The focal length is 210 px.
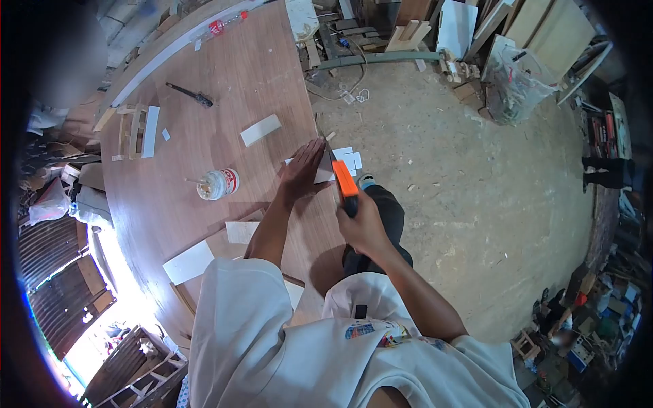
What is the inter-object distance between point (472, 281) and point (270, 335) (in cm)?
198.0

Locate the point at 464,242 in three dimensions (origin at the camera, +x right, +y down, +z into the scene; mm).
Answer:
(1016, 253, 1452)

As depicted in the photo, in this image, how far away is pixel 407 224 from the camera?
1396 mm

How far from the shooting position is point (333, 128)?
125.3cm

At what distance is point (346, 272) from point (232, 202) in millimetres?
405

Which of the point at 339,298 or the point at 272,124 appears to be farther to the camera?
the point at 272,124

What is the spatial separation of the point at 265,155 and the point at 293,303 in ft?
1.61

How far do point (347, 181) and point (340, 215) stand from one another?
57 millimetres

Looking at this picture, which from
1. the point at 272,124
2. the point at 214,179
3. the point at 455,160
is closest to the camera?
the point at 214,179

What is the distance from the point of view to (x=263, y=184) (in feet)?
1.92

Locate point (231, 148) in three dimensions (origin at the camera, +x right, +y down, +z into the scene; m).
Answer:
(-0.328, -0.191, 0.563)

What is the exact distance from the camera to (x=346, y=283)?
1.578ft

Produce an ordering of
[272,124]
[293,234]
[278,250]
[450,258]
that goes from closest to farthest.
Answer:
1. [278,250]
2. [272,124]
3. [293,234]
4. [450,258]

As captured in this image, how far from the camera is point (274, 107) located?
1.736ft

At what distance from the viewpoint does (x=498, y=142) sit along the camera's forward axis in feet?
4.08

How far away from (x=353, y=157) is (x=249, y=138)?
0.30 meters

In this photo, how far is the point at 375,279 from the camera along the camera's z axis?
474 millimetres

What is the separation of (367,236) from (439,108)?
52.28 inches

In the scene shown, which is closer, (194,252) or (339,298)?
(339,298)

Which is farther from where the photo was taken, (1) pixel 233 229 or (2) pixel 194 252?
(2) pixel 194 252

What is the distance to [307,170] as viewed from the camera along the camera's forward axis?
537 mm

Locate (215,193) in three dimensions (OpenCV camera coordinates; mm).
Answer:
(-313, -45, 470)

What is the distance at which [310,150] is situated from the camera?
1.750 feet
